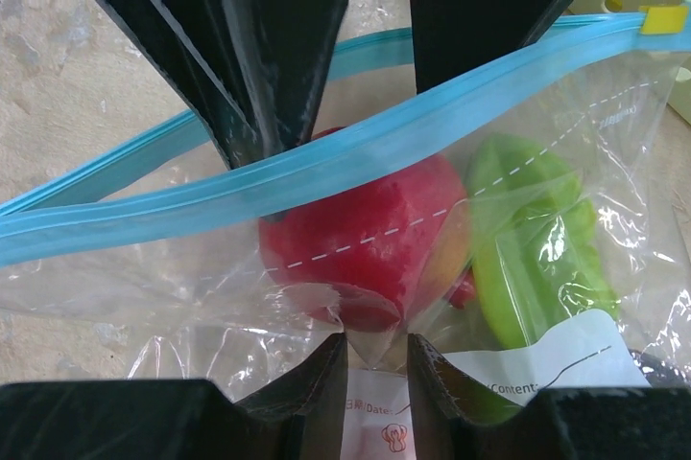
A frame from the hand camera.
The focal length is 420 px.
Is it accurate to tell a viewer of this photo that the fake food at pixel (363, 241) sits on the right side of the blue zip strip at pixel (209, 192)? yes
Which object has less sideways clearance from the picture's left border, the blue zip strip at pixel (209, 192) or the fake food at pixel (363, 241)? the blue zip strip
